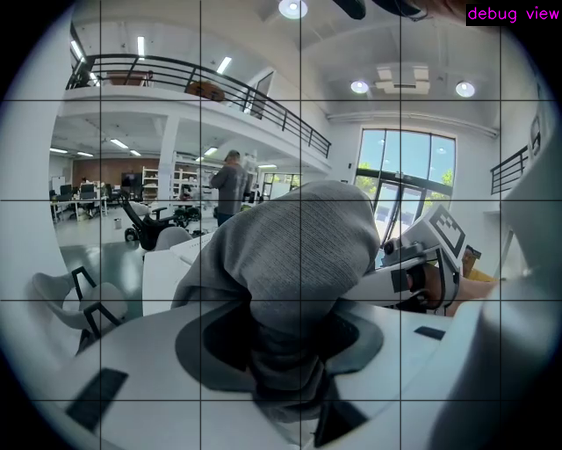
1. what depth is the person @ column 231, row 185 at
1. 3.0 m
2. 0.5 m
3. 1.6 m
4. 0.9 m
3. 1.6 m
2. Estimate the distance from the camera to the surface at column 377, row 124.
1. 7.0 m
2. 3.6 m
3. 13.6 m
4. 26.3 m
2. 3.6 m
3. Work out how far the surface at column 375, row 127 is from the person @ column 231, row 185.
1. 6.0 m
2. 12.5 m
1. 6.0 m
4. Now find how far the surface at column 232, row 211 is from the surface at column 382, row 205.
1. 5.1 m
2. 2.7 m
1. 5.1 m
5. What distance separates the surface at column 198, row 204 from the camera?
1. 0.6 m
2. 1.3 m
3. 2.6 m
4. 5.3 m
3. 2.6 m
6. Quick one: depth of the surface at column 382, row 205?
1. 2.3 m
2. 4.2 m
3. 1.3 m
2. 4.2 m
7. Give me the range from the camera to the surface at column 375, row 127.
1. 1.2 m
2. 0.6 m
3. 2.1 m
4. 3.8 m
4. 3.8 m
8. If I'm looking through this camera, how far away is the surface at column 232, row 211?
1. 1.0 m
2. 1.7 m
2. 1.7 m
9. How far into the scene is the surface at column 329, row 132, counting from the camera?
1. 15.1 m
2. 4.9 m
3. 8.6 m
2. 4.9 m
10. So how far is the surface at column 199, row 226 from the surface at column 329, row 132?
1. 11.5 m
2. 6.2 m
2. 6.2 m
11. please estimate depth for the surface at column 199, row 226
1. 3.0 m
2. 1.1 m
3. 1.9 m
1. 3.0 m
